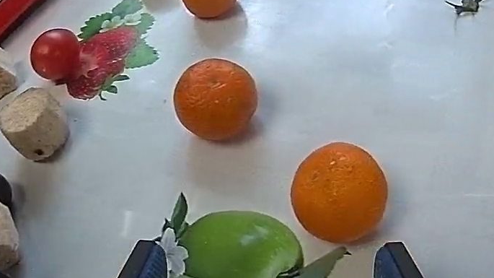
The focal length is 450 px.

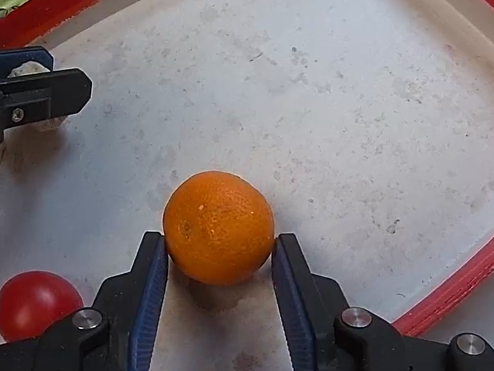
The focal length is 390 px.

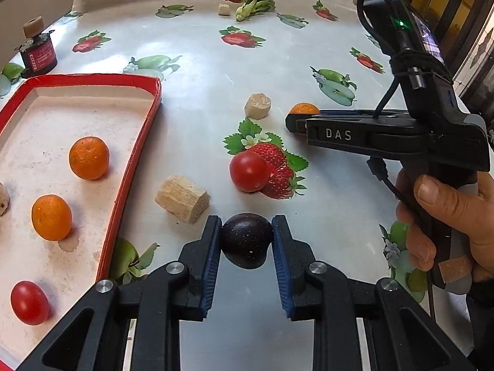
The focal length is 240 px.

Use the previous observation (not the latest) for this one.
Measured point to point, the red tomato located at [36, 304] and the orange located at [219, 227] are 6.4 cm apart.
